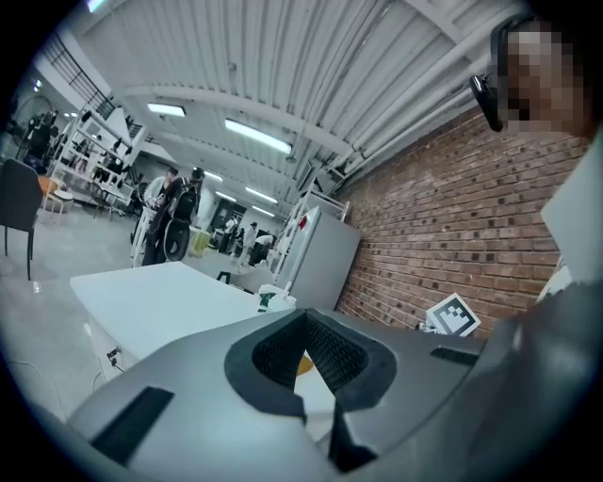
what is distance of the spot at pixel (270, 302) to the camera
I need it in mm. Roughly 437 mm from the viewpoint.
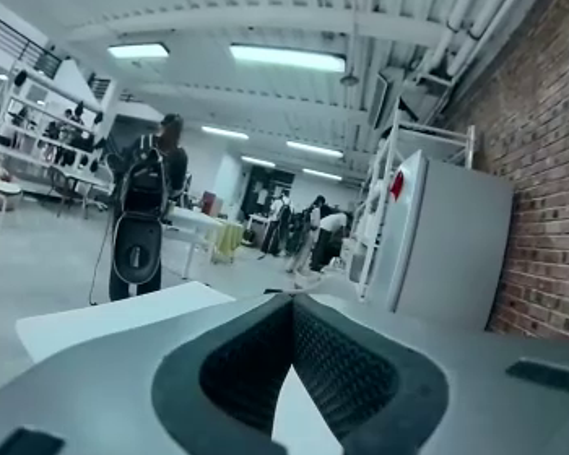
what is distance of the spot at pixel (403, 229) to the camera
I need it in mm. Roughly 1092 mm from the viewpoint.
